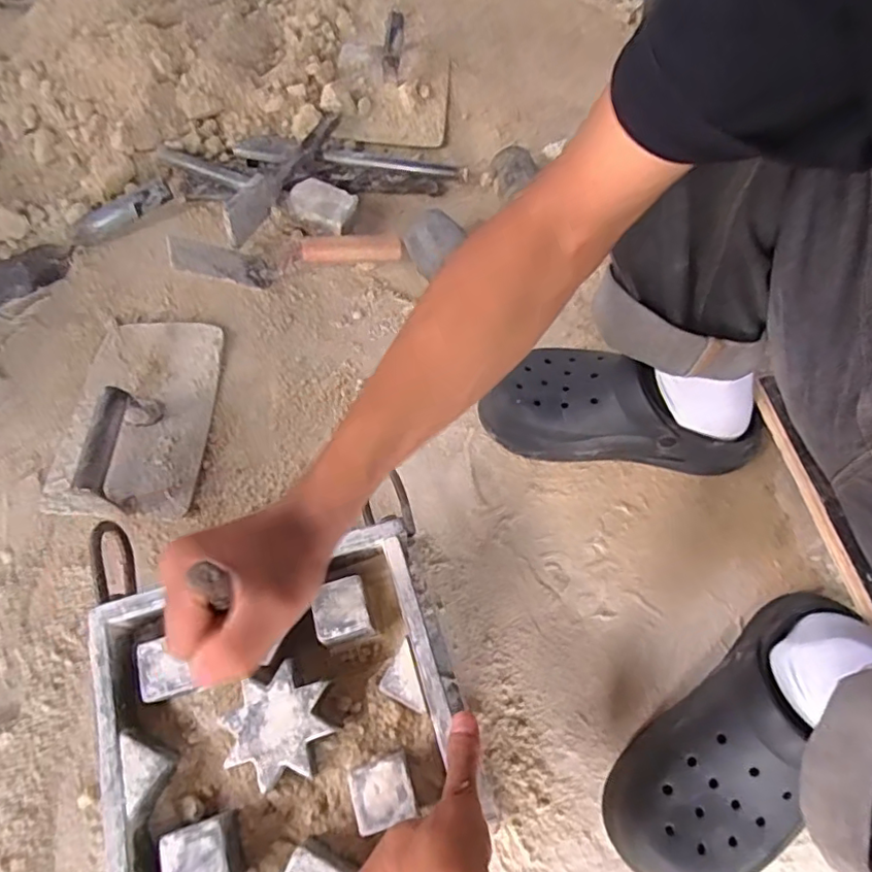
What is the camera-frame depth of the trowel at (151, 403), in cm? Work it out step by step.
Edges: (133, 323), (133, 514)
Physical size parallel to the image plane ≈ 19.0 cm
Size in pixels = 514 - 323 = 191 px
Focal length ≈ 600 px
Distance from the camera = focal length * physical size / size in pixels = 600 * 19.0 / 191 = 59.7 cm
